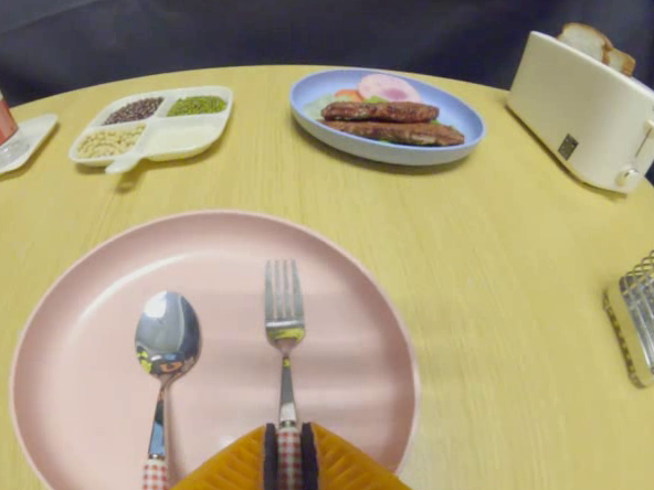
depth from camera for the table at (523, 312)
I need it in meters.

0.206m

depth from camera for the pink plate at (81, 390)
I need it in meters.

0.135m

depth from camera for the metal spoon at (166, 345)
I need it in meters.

0.154m

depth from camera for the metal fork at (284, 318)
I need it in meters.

0.178m

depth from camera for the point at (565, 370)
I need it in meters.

0.174m

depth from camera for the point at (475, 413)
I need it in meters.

0.156m

